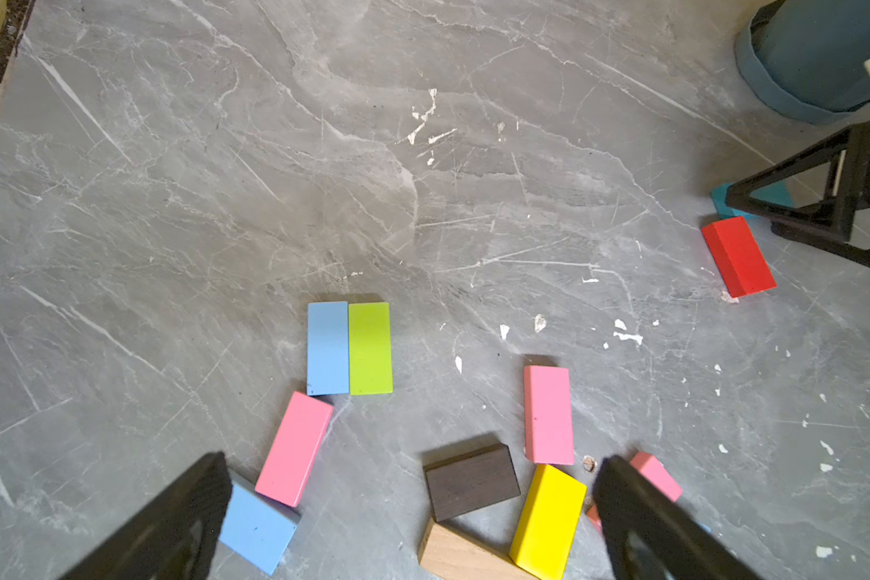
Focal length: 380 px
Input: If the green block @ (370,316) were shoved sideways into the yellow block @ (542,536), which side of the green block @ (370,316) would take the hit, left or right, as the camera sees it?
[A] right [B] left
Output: A
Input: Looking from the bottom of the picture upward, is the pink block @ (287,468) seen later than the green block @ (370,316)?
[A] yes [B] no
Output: B
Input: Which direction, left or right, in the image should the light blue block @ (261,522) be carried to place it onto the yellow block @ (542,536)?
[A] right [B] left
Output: A
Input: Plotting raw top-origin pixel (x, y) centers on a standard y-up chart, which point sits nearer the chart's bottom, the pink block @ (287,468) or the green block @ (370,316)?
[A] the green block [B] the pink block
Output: A
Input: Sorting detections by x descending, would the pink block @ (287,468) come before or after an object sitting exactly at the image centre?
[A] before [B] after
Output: B
